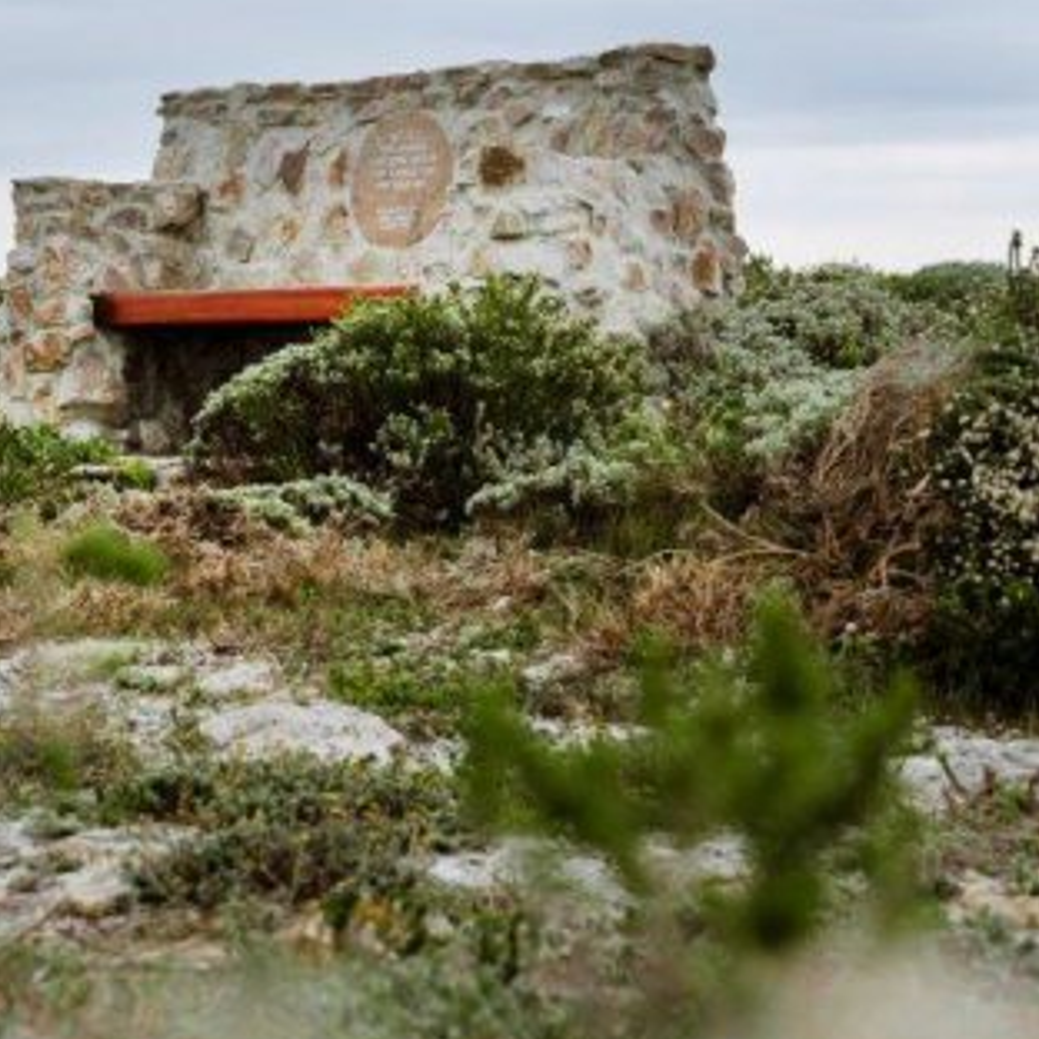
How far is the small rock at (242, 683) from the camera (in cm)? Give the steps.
Edges: (193, 687), (279, 672)
Real size ≈ 26.0 cm
Apparent size = √((279 − 193)² + (687 − 672)²) = 87 px
Focal length ≈ 2620 px
Distance from the camera = focal length × real size ÷ apparent size = 2620 × 26.0 ÷ 87 = 783.0 cm
